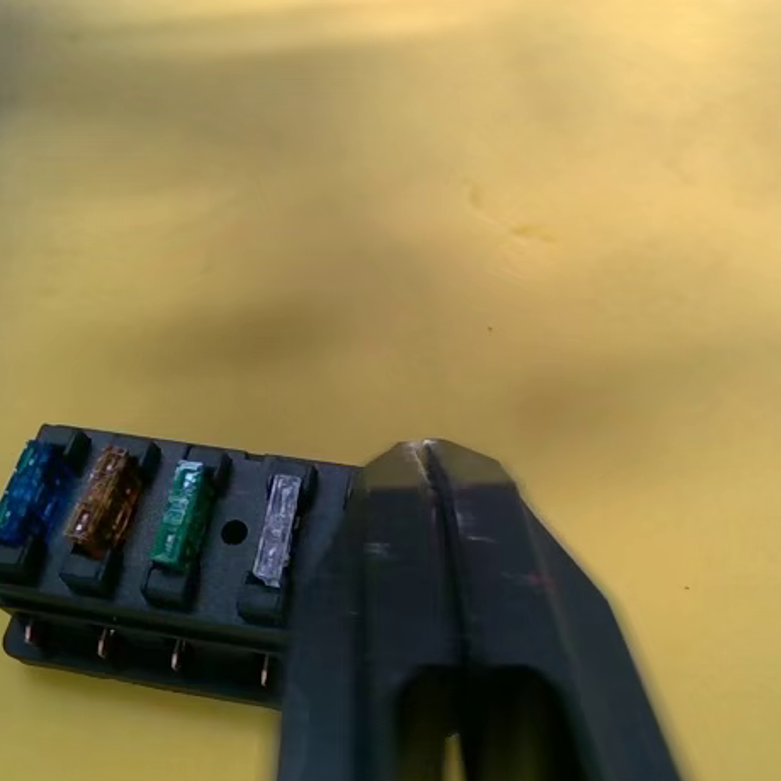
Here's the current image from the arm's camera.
Prompt: how long the red fuse seen at <101, 516> in real life
Response: Around 1.9 cm, longest side.

